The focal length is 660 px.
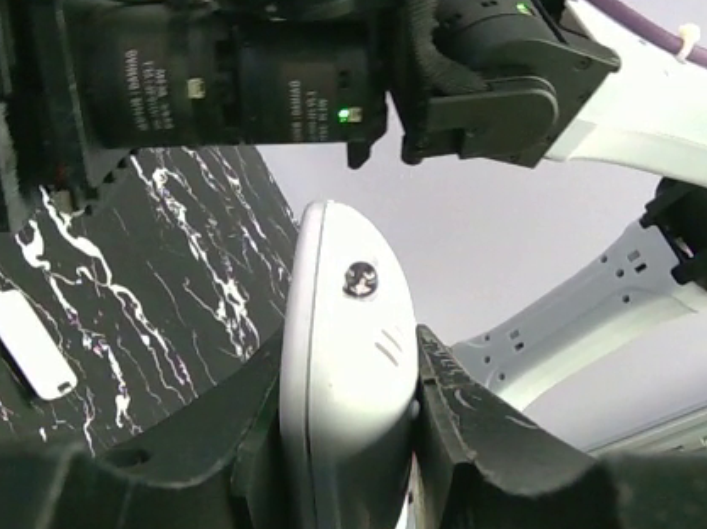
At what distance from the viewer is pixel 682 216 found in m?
0.416

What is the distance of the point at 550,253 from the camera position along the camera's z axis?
0.821 meters

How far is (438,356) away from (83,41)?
188 millimetres

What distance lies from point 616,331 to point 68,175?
36.0cm

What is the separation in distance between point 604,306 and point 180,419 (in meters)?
0.403

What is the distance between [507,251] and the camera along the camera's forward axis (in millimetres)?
832

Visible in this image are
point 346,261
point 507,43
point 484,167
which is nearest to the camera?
point 346,261

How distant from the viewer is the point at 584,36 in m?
0.265

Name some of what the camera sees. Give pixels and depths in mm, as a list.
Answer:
- remote (348, 400): 90 mm

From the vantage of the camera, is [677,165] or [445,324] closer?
[677,165]

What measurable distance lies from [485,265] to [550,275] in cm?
8.1

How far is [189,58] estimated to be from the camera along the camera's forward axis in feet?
0.780

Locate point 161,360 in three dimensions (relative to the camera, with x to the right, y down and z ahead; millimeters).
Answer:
(-127, 63, 441)

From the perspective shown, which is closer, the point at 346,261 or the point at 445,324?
the point at 346,261

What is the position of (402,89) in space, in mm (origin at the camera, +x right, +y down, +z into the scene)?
(19, -66, 246)

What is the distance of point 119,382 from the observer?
395 mm

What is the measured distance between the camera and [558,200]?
804mm

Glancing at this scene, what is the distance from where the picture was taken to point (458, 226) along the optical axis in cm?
83.7
